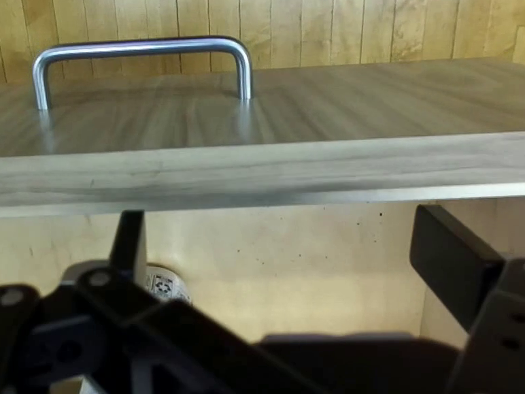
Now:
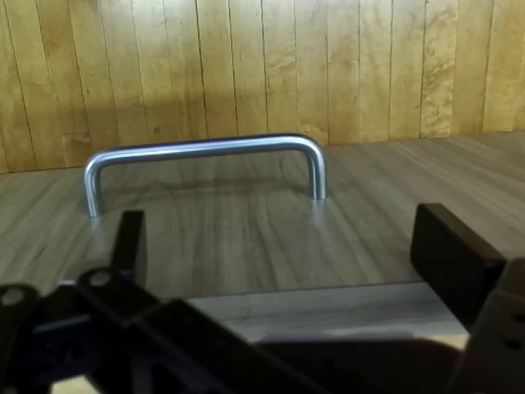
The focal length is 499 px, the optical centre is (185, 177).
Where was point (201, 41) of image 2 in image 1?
[179, 15]
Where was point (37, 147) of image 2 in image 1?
hidden
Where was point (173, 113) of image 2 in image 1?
hidden
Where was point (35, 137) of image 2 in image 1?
hidden
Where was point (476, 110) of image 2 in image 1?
hidden
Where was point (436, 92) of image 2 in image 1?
hidden
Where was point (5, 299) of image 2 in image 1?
on the gripper
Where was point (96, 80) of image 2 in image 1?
hidden
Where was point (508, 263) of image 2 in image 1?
on the gripper
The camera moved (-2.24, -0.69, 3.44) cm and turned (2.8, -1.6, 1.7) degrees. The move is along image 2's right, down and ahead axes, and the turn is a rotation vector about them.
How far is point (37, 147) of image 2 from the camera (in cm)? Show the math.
Same point in image 1: hidden, so can't triangulate
Depth by eye ~ 101.0 cm
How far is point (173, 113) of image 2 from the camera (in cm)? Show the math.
Same point in image 1: hidden, so can't triangulate
Depth by eye ~ 96.1 cm
